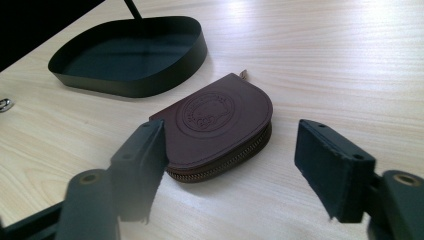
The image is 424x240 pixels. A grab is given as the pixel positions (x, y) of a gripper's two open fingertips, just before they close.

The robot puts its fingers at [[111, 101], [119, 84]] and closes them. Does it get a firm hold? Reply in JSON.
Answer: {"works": true}

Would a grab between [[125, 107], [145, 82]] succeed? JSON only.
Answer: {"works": true}

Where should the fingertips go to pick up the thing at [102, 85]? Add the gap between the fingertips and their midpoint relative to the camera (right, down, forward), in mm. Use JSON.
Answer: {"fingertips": [[74, 100], [115, 78]], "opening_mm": 64, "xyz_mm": [-168, -44, 313]}

